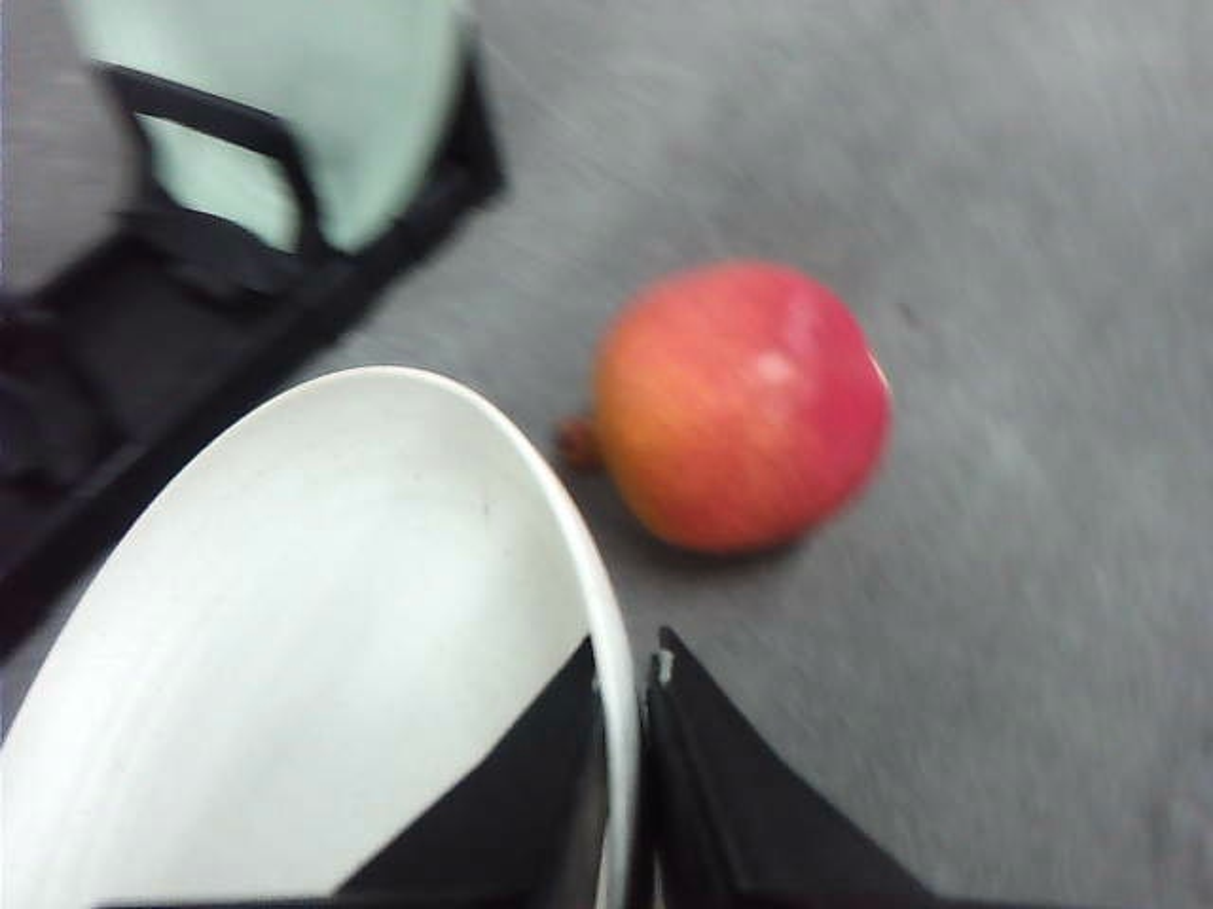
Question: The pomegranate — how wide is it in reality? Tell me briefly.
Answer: 7.6 centimetres wide.

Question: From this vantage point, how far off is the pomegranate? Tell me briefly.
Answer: 20.0 centimetres or so.

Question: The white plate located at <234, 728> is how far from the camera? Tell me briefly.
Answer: Somewhere near 18.1 centimetres.

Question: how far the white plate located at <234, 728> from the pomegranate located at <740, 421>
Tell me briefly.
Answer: It comes to 12.8 centimetres.

